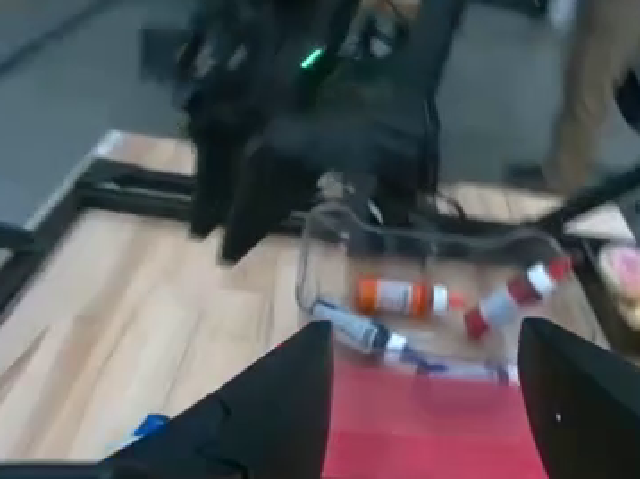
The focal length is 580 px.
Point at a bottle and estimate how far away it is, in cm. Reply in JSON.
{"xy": [399, 297], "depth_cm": 60.5}
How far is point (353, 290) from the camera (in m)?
0.65
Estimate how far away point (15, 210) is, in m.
2.09
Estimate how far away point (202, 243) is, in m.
0.67
